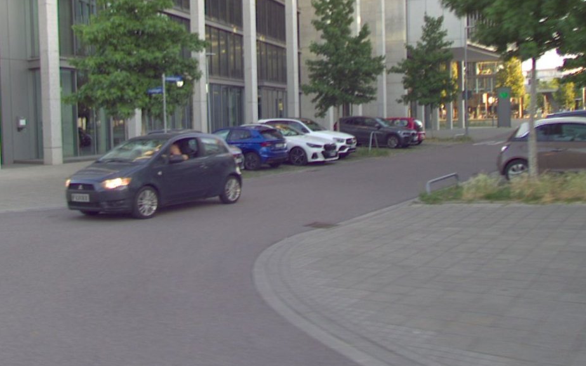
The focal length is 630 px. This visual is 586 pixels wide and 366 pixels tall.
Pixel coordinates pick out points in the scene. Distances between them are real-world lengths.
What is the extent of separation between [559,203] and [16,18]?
70.3 feet

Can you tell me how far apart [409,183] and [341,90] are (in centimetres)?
1252

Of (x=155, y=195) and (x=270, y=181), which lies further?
(x=270, y=181)

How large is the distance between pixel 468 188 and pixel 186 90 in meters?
8.00

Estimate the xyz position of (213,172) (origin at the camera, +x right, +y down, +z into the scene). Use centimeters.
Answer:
(-161, -20, 1261)

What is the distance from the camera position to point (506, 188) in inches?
505

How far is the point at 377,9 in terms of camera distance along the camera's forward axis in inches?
1944

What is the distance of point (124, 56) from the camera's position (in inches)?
655

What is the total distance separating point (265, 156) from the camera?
2109cm

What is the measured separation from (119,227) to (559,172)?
378 inches

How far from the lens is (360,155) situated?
27.3m

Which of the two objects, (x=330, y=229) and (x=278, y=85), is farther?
(x=278, y=85)

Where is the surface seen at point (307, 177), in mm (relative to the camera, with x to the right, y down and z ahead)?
(408, -187, 19210)

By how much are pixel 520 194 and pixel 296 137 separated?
1213 centimetres

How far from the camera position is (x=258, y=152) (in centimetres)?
2107

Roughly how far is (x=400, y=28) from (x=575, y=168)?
134 feet

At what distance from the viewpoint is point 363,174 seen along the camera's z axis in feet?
64.3

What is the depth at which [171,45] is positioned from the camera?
1755 cm

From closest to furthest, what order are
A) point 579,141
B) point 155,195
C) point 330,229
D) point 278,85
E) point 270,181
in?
point 330,229 → point 155,195 → point 579,141 → point 270,181 → point 278,85

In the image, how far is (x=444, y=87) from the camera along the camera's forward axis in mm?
38805

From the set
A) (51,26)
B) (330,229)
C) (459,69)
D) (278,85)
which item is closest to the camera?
(330,229)

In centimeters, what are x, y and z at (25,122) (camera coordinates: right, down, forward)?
(-1095, -239, 2490)

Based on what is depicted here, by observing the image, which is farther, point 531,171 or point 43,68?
point 43,68
